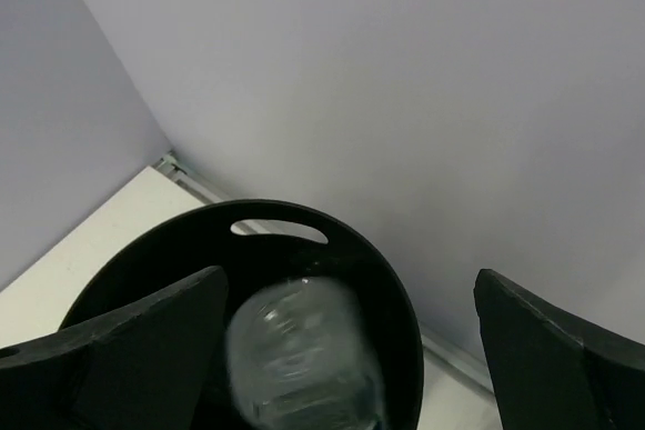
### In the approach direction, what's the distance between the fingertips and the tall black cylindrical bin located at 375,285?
~0.063 meters

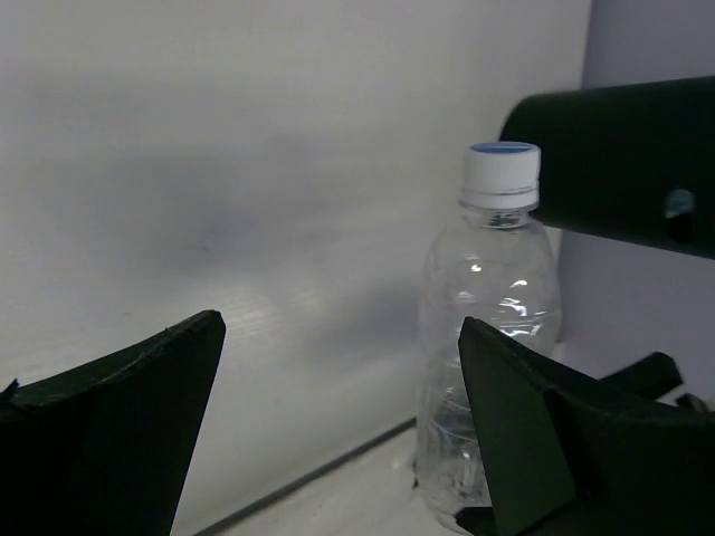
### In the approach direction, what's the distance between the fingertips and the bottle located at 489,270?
~0.048 meters

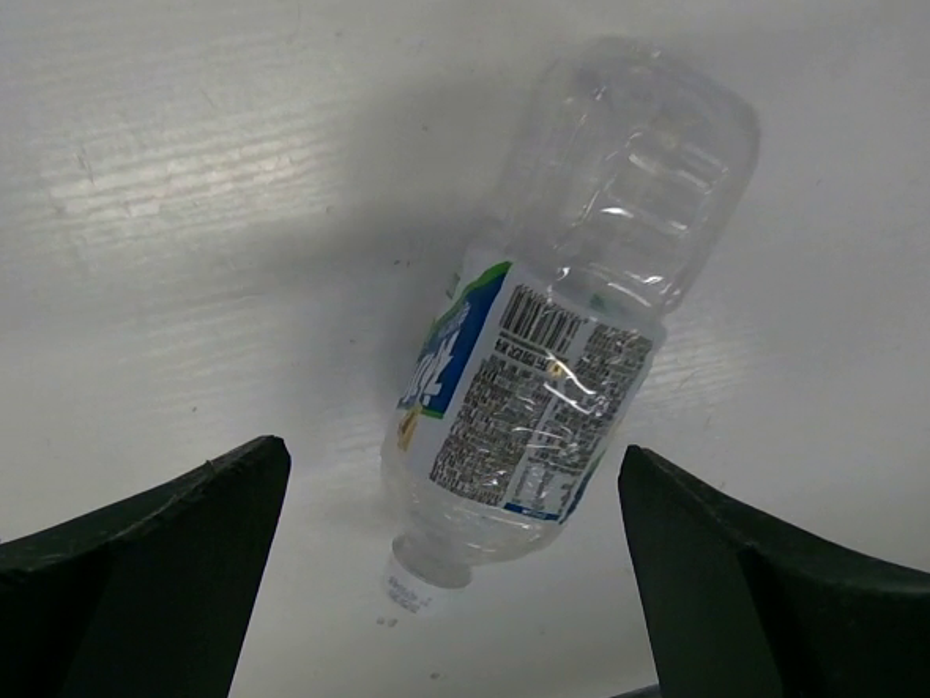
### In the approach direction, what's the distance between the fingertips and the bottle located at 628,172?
~0.122 meters

